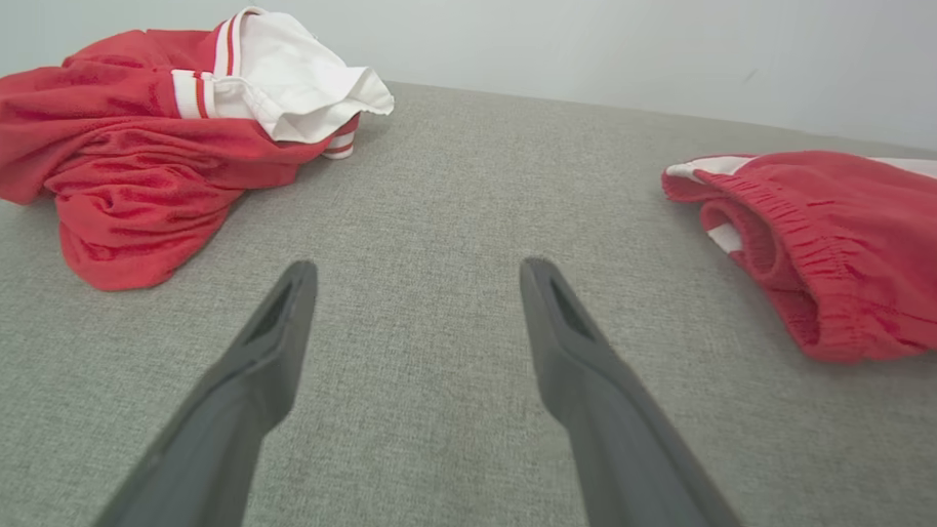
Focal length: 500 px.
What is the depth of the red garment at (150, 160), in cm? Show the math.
Actual span ≈ 10.3 cm
Opposite edges: (56, 67), (218, 227)
Span in the image = √((218 - 56)² + (227 - 67)²) = 228 px
Distance = focal length · actual span / span in the image = 500 · 10.3 / 228 = 22.6 cm
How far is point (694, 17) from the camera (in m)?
0.514
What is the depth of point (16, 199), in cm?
24.1
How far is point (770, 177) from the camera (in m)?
0.228
